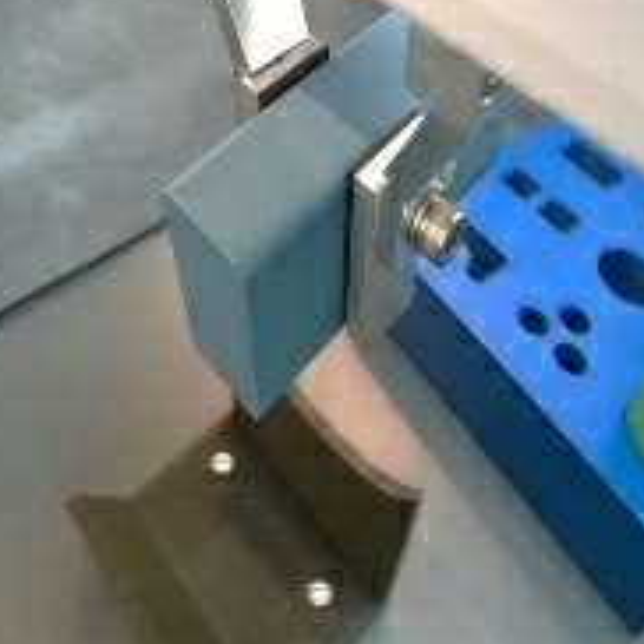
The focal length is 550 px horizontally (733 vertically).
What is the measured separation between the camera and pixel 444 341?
0.339 metres

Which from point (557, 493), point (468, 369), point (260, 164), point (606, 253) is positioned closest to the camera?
point (260, 164)

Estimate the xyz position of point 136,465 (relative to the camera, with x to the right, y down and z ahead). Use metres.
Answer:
(-0.105, 0.061, 0.304)

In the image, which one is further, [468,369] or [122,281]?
[122,281]

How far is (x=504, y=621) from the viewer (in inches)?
10.90

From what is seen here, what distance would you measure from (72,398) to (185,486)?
0.088m

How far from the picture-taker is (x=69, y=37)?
0.389 metres

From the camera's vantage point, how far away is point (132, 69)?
1.356 feet

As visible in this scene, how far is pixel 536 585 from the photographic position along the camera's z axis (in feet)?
0.950

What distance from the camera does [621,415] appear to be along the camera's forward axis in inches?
11.59

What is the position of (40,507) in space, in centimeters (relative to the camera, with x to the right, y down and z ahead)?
(-15.0, 7.4, 28.4)

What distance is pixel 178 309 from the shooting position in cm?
37.3

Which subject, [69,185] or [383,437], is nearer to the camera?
[383,437]

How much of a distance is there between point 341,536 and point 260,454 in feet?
0.196

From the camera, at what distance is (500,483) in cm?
32.3

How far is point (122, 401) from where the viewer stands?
32.7 cm

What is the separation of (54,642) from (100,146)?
0.838 feet

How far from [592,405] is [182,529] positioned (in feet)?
0.730

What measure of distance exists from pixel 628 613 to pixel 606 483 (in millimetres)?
57

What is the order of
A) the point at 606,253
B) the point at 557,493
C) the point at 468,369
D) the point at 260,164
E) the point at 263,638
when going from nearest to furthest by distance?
the point at 260,164 → the point at 263,638 → the point at 557,493 → the point at 468,369 → the point at 606,253

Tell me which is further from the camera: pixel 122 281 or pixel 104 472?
pixel 122 281

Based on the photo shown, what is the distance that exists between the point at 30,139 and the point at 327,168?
0.318m

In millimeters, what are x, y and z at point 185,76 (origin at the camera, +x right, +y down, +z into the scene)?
(-107, -144, 437)
